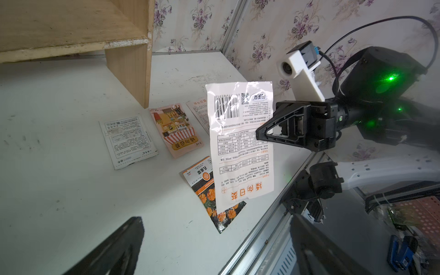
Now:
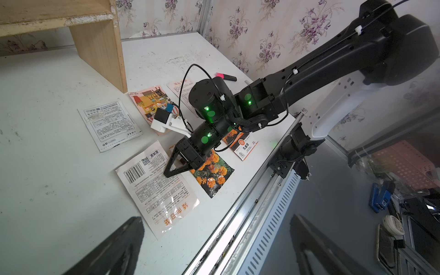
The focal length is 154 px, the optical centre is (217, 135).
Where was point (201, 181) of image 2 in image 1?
[211, 213]
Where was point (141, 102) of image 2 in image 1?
[160, 120]
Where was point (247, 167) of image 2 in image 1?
[259, 201]
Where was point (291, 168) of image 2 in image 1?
[305, 208]
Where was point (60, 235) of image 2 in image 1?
[63, 259]
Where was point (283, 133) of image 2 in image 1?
[298, 166]
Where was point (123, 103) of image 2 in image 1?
[143, 119]
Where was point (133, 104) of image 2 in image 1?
[152, 121]
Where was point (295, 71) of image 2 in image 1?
moved
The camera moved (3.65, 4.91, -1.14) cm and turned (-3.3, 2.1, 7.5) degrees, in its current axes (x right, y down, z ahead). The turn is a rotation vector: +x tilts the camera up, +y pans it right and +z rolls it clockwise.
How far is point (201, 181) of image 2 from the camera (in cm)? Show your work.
Match in image 1: (211, 213)
Lens distortion: small, but non-square pixels can throw off triangulation
Depth by eye ≈ 42.1 cm
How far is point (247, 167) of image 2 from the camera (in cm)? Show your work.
Match in image 1: (259, 201)
Lens distortion: small, but non-square pixels can throw off triangulation
Depth by eye ≈ 49.9 cm
